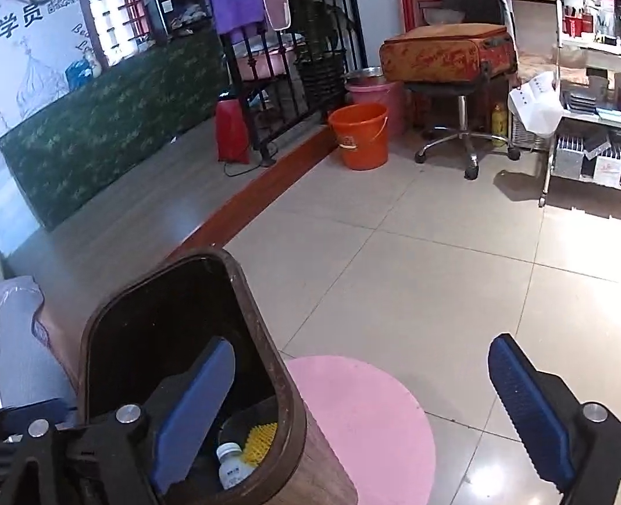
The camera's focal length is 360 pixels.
depth margin the spot at pixel (387, 3) over the pink stool at (385, 445) (inches) ... 49.6
nearest to cam (the spot at pixel (522, 239)|the spot at pixel (287, 25)) ... spot at pixel (522, 239)
camera depth of the spot at pixel (181, 124) (inches) ... 100.5
the spot at pixel (454, 484) depth (from camera) (inches) ... 23.7
